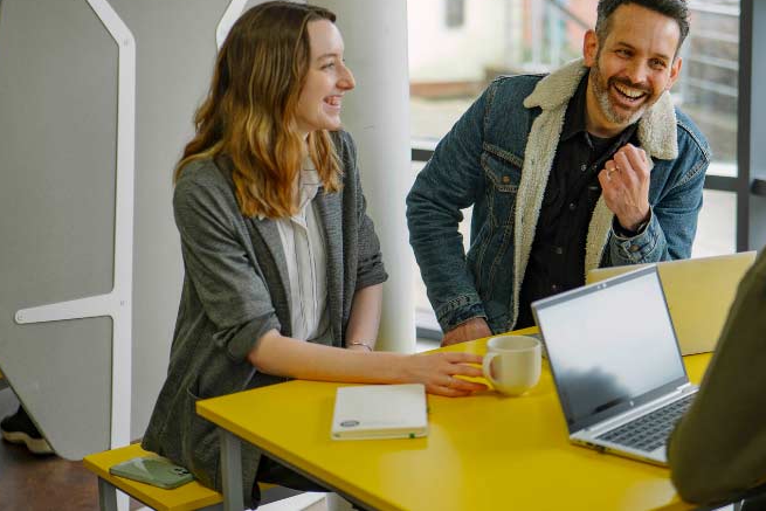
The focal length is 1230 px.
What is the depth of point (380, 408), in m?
1.938
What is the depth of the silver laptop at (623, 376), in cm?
191.8
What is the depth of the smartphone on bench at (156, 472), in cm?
232.8
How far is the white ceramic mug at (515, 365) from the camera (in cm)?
204.5
